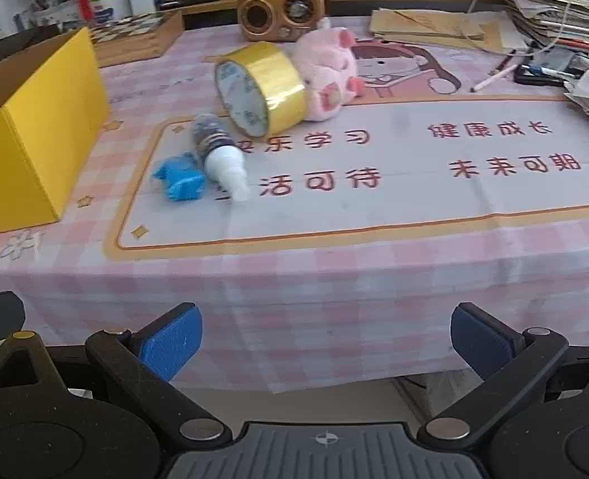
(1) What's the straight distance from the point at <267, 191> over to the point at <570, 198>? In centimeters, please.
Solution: Around 25.2 cm.
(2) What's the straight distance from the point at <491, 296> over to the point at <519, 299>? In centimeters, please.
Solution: Around 2.6 cm.
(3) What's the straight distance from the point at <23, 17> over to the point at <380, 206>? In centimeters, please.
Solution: Around 100.5 cm.
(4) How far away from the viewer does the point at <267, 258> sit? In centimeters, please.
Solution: Around 28.2 cm.
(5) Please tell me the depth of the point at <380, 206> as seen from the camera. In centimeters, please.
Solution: Around 30.7 cm.
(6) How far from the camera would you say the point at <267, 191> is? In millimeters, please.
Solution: Around 332 mm.
